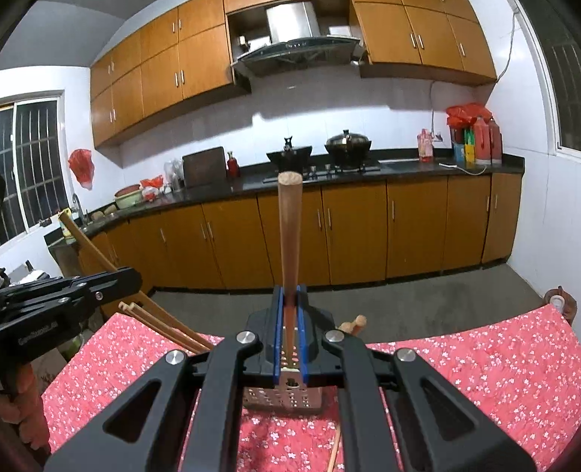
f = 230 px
Looking through the camera, the spot at x=158, y=240 is about 5.3 ft away.
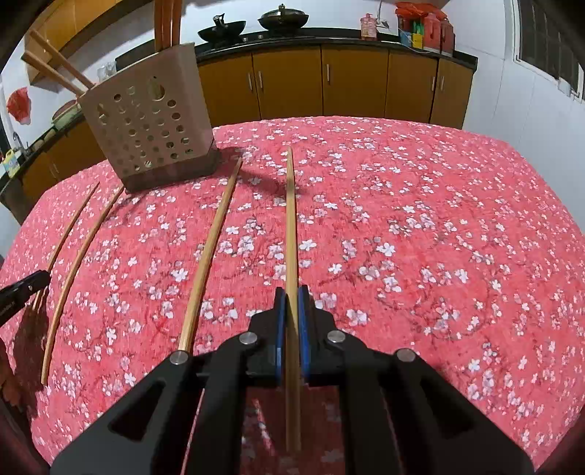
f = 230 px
Looking through the camera, the spot at x=229, y=312 is about 0.4 ft away.
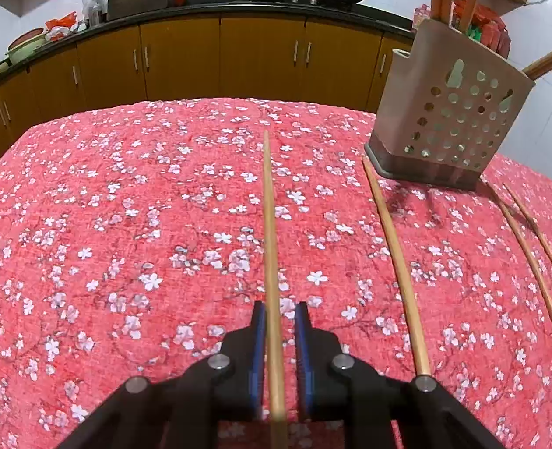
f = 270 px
Looking through the camera, the spot at x=200, y=286 is about 0.4 ft away.
